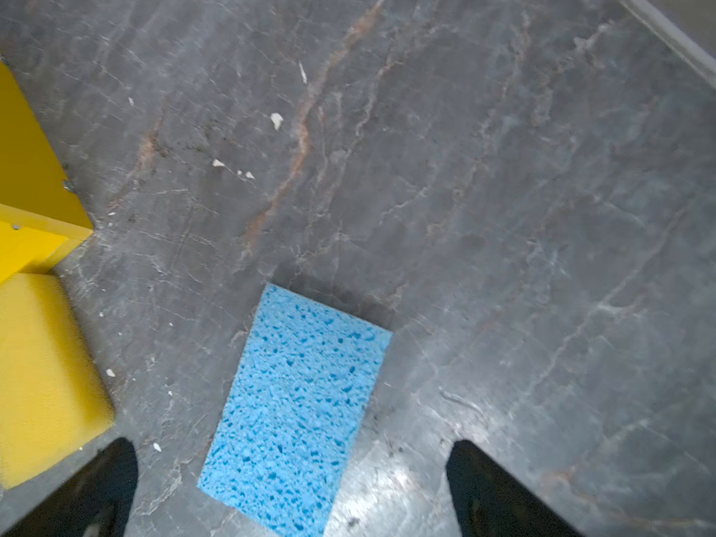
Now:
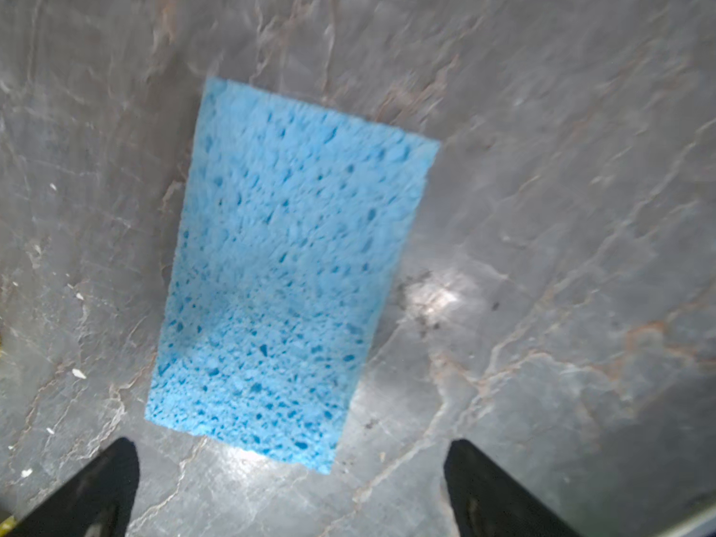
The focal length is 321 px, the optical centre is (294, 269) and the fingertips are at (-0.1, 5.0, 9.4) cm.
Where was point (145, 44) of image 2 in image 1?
[236, 256]
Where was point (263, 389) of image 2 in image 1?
[277, 477]
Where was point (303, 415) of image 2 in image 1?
[301, 502]
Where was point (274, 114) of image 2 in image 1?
[300, 306]
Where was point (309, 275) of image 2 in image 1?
[313, 402]
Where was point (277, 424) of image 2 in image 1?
[284, 507]
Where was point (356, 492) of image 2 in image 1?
out of view
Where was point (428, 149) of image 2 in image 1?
[386, 335]
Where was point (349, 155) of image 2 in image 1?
[340, 333]
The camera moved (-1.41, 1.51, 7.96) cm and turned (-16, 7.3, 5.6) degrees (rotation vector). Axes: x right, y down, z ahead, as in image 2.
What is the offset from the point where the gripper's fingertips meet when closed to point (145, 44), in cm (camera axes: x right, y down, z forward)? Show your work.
Same point in image 1: (236, 256)
Lens distortion: small, but non-square pixels can throw off triangulation
Depth ≈ 11.3 cm
Right of the camera ≈ -5.2 cm
Down from the camera ≈ -7.4 cm
From the fingertips = (right, down, depth) - fingertips = (-5.2, -7.4, 11.3) - (-0.1, 5.0, 9.4) = (-5.1, -12.4, 1.9) cm
Would the fingertips close on that exact spot? no
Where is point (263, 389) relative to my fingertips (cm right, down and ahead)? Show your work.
Same point in image 1: (277, 477)
Lens distortion: small, but non-square pixels can throw off triangulation
Depth ≈ 12.0 cm
Right of the camera ≈ -1.2 cm
Down from the camera ≈ 4.2 cm
From the fingertips = (right, down, depth) - fingertips = (-1.2, 4.2, 12.0) - (-0.1, 5.0, 9.4) = (-1.1, -0.8, 2.6) cm
Would the fingertips close on that exact spot? no
